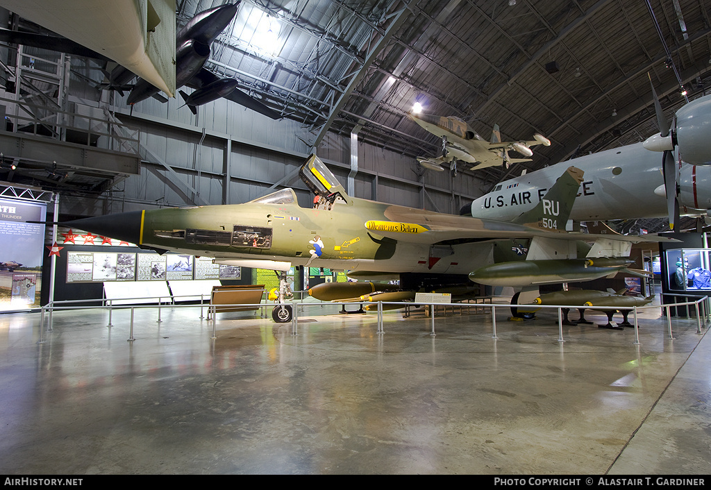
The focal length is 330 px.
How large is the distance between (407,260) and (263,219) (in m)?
3.96

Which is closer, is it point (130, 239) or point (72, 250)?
point (130, 239)

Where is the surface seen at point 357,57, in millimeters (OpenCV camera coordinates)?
(107, -8300, 14766)

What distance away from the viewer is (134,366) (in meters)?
4.45

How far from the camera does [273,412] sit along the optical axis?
294 centimetres

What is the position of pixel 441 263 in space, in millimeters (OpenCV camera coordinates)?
(2470, 526, 9547)

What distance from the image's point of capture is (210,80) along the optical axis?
11.4m

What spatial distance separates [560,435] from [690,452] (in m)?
0.76

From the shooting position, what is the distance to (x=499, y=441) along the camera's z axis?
7.89 ft

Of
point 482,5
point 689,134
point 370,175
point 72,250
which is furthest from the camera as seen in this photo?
point 370,175

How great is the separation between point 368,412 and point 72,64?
16.1 m

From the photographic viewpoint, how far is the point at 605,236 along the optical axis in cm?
904

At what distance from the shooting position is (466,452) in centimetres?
224

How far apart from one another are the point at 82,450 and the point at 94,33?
2718 millimetres

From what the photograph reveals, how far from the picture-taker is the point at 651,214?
38.1 ft

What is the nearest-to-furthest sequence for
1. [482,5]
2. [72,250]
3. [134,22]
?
1. [134,22]
2. [72,250]
3. [482,5]

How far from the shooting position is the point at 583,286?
20.5 metres

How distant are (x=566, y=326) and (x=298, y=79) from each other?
1483 centimetres

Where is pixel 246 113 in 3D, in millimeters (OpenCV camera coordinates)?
(-5351, -6479, 16453)

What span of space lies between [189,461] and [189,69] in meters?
9.78

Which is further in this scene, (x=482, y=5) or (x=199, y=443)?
(x=482, y=5)

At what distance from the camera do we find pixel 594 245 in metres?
9.36

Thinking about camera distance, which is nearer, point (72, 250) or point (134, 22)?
point (134, 22)
